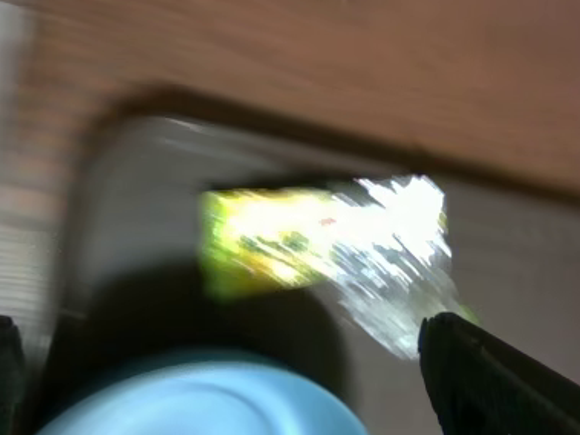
Question: How far should you strafe to line up with the light-blue bowl seen at (x=222, y=399)? (in cm)
Answer: 0.3 centimeters to the right or so.

Question: Camera-to-light-blue bowl seen at (x=222, y=399) range? (in cm)
Answer: It's roughly 28.0 centimeters from the lens.

Question: In the wrist-mounted camera's frame, is an up or a down shift needed to point at the light-blue bowl seen at (x=222, y=399)?
Answer: Down in the wrist-cam view.

